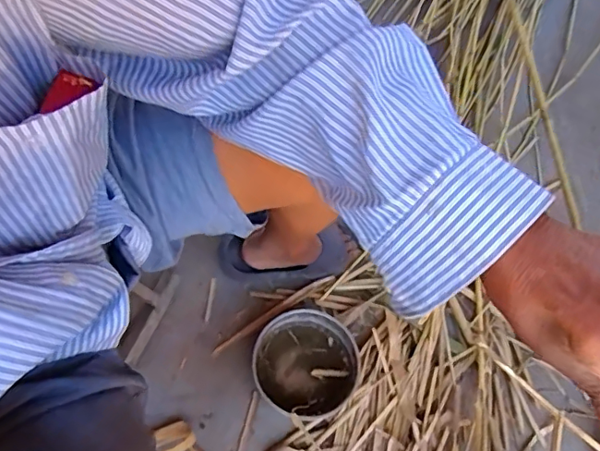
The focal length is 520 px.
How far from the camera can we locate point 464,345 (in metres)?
0.866

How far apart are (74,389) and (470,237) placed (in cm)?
33.1

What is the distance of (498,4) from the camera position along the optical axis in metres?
1.189

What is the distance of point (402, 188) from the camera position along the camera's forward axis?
316mm

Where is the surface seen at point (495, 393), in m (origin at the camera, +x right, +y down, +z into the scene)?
(0.315, 0.270, 0.840)

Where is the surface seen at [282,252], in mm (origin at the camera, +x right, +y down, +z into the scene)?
(-27, 41, 780)

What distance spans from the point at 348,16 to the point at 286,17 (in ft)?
0.131

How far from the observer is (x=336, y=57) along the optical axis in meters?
0.331

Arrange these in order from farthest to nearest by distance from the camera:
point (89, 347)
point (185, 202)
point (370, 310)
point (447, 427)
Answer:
point (370, 310), point (447, 427), point (185, 202), point (89, 347)

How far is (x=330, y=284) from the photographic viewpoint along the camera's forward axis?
35.91 inches

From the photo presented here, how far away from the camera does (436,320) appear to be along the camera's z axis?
0.857 meters

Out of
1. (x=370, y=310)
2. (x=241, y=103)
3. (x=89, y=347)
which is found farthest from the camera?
(x=370, y=310)

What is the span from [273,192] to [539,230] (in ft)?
0.854

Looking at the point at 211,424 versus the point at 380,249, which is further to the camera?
the point at 211,424

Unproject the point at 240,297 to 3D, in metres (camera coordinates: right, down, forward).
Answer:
(-0.103, 0.123, 0.898)

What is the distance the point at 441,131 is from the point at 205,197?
0.259 m

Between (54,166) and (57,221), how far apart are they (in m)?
0.052

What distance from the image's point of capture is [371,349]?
854 mm

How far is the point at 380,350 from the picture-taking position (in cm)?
84.9

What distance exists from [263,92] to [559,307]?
9.00 inches

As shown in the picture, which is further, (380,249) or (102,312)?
(102,312)

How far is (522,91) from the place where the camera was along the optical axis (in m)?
1.185

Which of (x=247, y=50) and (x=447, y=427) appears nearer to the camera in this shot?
(x=247, y=50)
